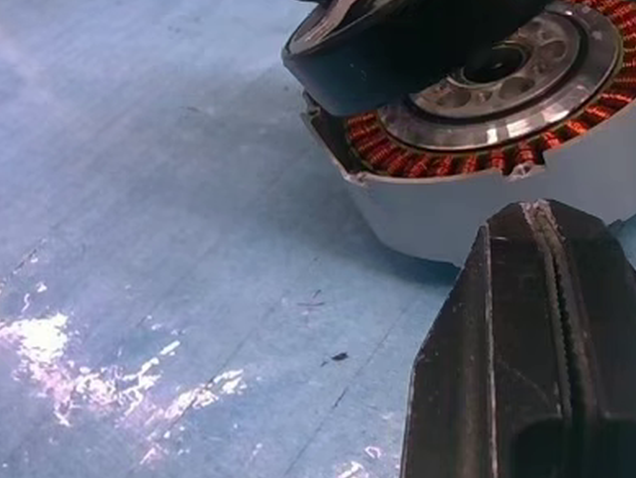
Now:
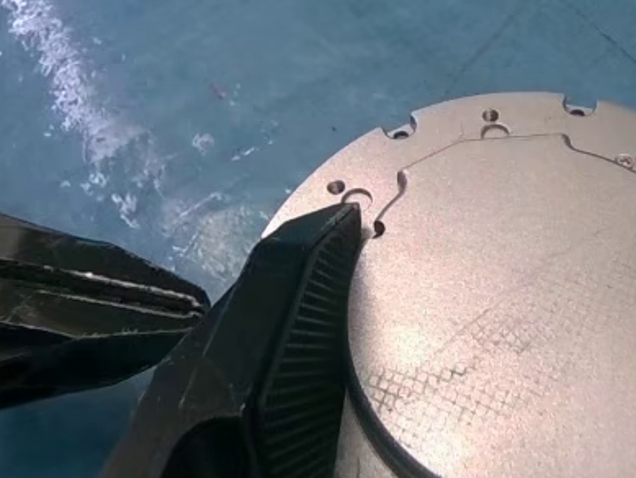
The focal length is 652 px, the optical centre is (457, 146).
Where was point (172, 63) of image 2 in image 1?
[154, 106]
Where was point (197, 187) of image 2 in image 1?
[198, 154]
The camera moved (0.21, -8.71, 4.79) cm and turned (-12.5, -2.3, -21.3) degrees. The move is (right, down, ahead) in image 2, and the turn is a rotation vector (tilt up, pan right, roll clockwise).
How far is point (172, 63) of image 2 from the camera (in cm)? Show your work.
Same point in image 1: (154, 106)
Lens distortion: small
Without the rotation = (154, 106) rotated by (12.5, 2.3, 21.3) degrees = (232, -145)
Shift in y = -145 − 63 = -208 px
Pixels from centre = -145 − 146 = -291 px
Depth = (focal length × move down − pixels from centre × move ahead) ÷ shift = (652 × (-8.71) − (-291) × 4.79) ÷ (-208) = (-5678.92 − (-1393.89)) ÷ (-208) = -4285.03 ÷ (-208) = 20.6 cm
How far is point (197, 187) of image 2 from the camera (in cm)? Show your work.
Same point in image 1: (198, 154)
Lens distortion: small
Without the rotation = (198, 154) rotated by (12.5, 2.3, 21.3) degrees = (260, -79)
Shift in y = -79 − 187 = -266 px
Pixels from centre = -79 − 146 = -225 px
Depth = (focal length × move down − pixels from centre × move ahead) ÷ shift = (652 × (-8.71) − (-225) × 4.79) ÷ (-266) = (-5678.92 − (-1077.75)) ÷ (-266) = -4601.17 ÷ (-266) = 17.3 cm
